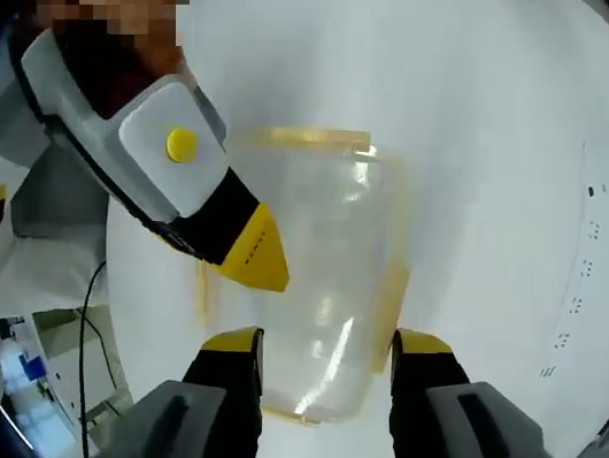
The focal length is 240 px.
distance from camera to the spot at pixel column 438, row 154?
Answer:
Approximately 16.5 centimeters
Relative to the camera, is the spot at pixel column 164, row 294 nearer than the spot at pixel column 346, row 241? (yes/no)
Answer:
No
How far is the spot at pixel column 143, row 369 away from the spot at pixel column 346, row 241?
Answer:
Approximately 37.2 centimeters
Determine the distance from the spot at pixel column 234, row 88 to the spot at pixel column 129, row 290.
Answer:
Approximately 28.5 centimeters
